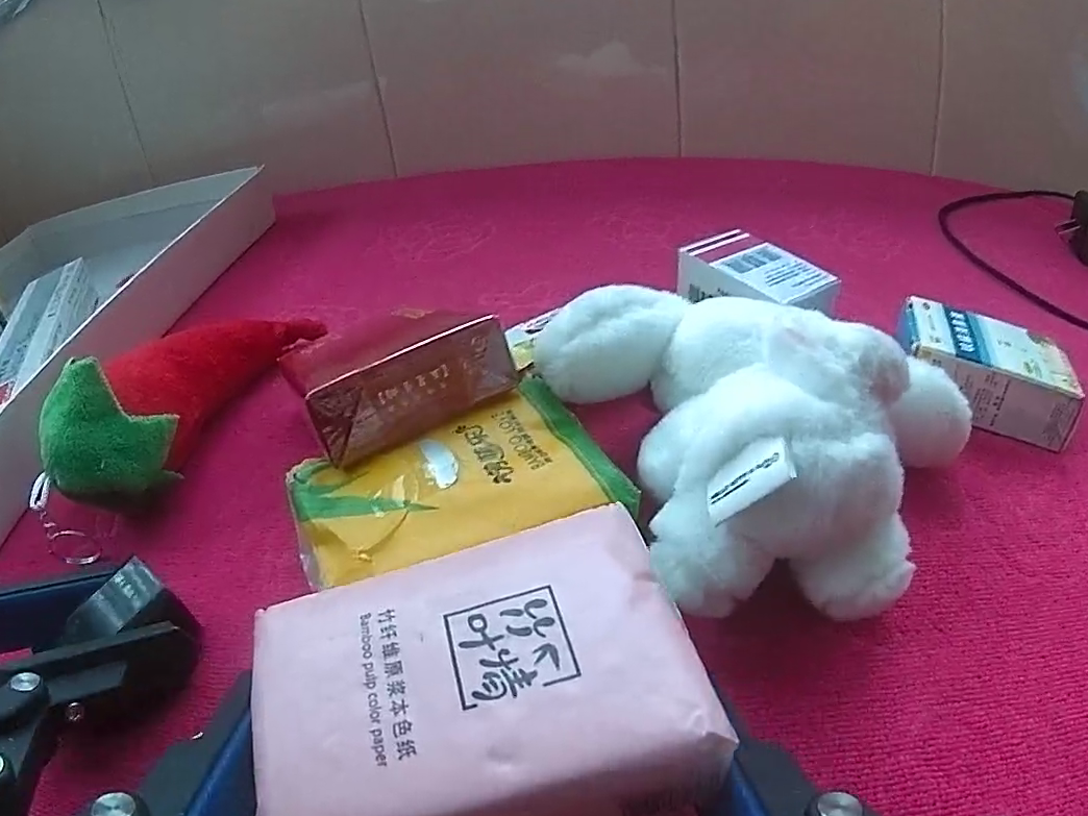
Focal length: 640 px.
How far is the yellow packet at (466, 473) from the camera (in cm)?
15.1
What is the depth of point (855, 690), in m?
0.12
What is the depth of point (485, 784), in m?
0.08
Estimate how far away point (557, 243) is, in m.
0.29
